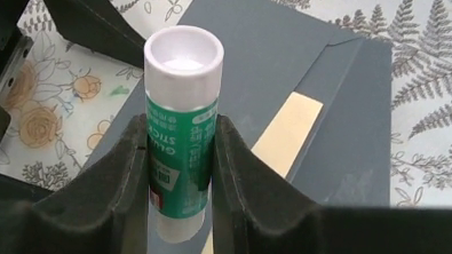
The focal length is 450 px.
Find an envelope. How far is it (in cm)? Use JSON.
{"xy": [283, 52], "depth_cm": 27.6}
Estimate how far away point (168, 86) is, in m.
0.11
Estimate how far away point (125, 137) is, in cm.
12.4
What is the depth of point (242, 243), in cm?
7.4
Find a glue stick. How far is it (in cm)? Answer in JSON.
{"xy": [183, 55], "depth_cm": 11.2}
